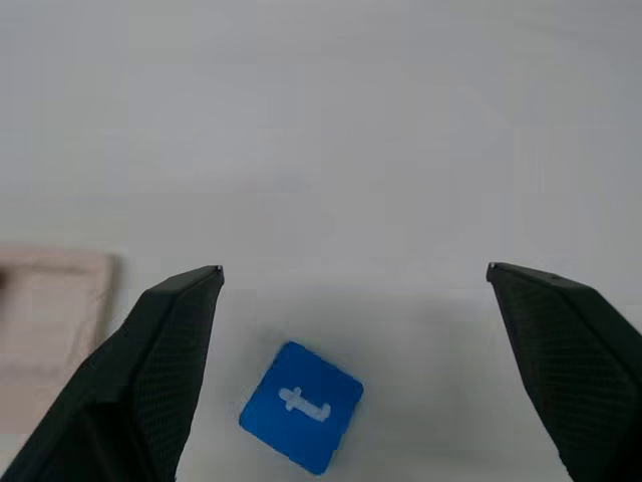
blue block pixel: (x=302, y=406)
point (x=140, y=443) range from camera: 6.0 centimetres
